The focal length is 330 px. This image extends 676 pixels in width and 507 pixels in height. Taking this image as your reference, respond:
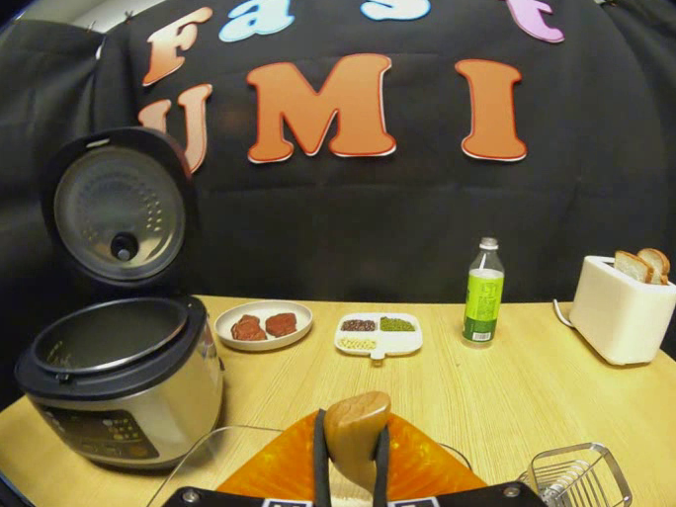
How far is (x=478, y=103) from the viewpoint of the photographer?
61.2 centimetres

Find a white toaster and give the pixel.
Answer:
(623,309)

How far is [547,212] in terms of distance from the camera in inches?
25.17

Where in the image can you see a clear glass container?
[201,467]

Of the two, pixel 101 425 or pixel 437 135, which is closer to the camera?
pixel 101 425

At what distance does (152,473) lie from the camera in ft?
0.721

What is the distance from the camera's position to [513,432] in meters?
0.270

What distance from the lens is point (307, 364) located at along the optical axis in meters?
0.482

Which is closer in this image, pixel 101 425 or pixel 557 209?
pixel 101 425

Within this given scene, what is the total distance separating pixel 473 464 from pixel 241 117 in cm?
91.2

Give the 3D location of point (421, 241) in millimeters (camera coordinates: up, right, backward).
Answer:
(33, 195, -722)

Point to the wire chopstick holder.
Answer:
(581, 482)

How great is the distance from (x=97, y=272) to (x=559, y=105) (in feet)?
3.350

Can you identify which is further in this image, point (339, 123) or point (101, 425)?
point (339, 123)

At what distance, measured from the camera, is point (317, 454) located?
9.1 centimetres

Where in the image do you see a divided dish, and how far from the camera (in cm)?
(380, 333), 56.2 cm

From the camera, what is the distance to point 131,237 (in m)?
0.353

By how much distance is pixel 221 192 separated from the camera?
0.798m

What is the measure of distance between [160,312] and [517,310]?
694 millimetres

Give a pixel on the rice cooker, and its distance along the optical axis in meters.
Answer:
(122, 379), 0.200 meters

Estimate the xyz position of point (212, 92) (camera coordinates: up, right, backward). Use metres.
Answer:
(0.519, -0.350, -0.729)

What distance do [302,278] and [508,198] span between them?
0.558 meters

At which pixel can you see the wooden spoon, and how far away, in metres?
(354, 443), 0.100 metres
